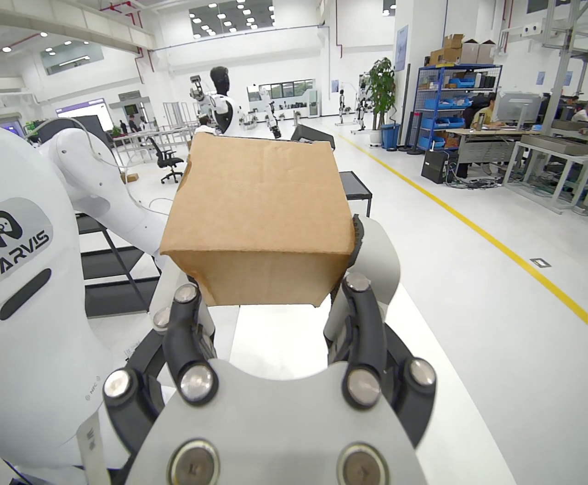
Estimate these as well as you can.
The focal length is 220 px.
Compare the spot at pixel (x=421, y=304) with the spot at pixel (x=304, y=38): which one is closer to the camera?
The spot at pixel (x=421, y=304).

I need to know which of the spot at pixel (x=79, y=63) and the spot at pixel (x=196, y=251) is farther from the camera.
The spot at pixel (x=79, y=63).

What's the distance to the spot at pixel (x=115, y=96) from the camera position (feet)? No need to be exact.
17ft.

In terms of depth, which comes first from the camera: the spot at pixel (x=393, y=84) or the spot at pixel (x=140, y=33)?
The spot at pixel (x=393, y=84).

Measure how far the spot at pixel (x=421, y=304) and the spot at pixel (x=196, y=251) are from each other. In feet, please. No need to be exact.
6ft.

